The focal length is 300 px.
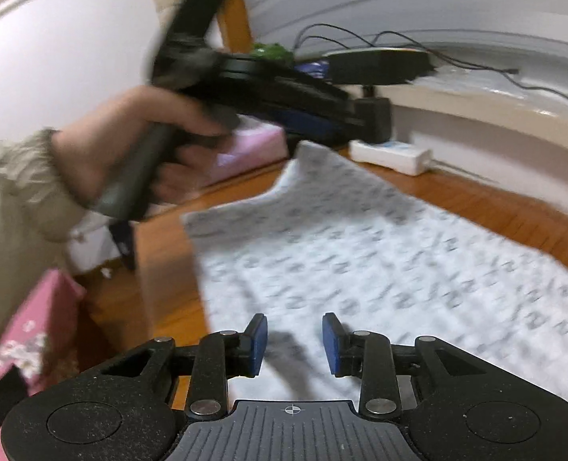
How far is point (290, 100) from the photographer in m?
0.18

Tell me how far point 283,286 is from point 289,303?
0.02 meters

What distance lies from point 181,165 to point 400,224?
0.19 meters

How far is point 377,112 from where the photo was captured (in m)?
0.39

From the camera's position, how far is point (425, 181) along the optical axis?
34.5 centimetres

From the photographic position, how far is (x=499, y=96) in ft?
0.86

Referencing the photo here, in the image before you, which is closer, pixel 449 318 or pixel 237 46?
pixel 449 318

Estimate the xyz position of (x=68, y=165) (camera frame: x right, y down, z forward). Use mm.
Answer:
(-156, -50, 171)

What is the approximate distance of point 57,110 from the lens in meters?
1.23

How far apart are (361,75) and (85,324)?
1251 mm

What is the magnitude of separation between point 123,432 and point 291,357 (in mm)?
128

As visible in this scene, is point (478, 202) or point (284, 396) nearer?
point (284, 396)

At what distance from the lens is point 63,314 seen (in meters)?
0.81

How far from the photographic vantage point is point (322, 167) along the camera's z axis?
1.038 feet

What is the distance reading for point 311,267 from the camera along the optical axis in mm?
226

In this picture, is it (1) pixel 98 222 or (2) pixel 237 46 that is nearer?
(2) pixel 237 46

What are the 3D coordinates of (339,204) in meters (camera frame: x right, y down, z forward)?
(0.053, -0.025, 0.285)
